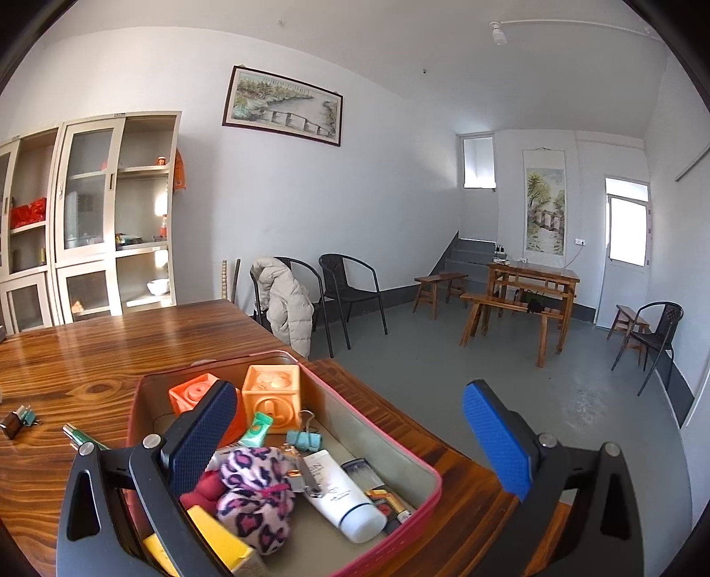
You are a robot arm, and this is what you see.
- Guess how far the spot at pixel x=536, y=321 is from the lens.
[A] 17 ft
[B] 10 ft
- B
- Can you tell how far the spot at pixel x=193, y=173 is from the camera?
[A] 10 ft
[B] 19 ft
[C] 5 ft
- C
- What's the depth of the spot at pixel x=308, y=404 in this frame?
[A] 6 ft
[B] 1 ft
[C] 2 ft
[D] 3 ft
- B
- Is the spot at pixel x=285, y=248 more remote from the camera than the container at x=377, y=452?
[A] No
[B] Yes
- B
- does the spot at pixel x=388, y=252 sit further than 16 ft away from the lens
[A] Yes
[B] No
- B
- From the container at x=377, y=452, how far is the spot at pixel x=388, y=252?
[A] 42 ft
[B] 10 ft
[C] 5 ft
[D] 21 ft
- B
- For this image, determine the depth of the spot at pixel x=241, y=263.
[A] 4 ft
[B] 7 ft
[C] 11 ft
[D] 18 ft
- B
